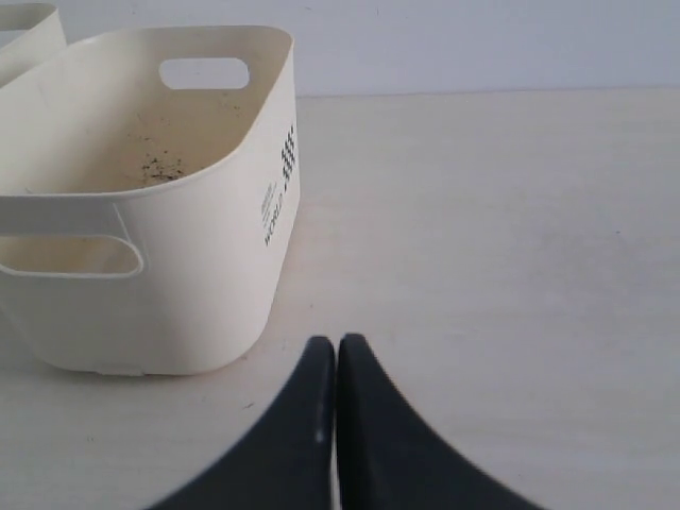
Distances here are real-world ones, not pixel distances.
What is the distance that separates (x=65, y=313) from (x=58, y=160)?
0.472 ft

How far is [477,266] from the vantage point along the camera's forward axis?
36.5 centimetres

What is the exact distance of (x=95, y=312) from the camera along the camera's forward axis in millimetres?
273

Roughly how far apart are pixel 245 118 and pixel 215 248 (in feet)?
0.675

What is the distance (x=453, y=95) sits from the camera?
0.586 metres

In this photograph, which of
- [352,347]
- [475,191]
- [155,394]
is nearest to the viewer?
[352,347]

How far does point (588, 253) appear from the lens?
364 mm

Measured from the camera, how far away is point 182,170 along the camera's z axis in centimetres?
46.7

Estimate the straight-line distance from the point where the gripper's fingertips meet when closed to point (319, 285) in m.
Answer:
0.247

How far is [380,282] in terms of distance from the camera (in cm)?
36.3

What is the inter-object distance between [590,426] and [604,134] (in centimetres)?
31.2

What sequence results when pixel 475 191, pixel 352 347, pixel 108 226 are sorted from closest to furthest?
pixel 352 347, pixel 108 226, pixel 475 191

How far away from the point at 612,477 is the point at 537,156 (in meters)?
0.292

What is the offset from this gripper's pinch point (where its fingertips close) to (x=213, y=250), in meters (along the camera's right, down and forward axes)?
(-0.061, -0.024, 0.137)

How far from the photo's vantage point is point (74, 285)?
0.257 m

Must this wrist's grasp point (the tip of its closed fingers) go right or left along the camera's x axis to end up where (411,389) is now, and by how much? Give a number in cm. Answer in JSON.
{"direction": "right", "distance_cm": 4.1}

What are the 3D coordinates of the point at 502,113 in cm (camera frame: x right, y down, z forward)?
(16.8, -12.4, 54.0)

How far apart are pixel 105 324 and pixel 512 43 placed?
0.490m

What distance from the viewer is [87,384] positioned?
32.1 cm

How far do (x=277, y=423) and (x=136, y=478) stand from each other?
9.17 inches

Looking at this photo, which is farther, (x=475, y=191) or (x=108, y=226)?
(x=475, y=191)

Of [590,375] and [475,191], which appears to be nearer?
[590,375]

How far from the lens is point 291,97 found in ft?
1.264

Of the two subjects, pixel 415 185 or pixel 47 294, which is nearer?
pixel 47 294

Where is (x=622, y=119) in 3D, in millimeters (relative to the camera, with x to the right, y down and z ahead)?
(270, -109, 503)

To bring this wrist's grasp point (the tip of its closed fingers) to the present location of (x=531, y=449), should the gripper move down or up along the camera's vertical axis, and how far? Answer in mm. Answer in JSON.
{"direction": "down", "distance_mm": 74}

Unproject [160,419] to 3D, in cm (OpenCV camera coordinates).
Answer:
(-10.0, 10.4, 29.6)
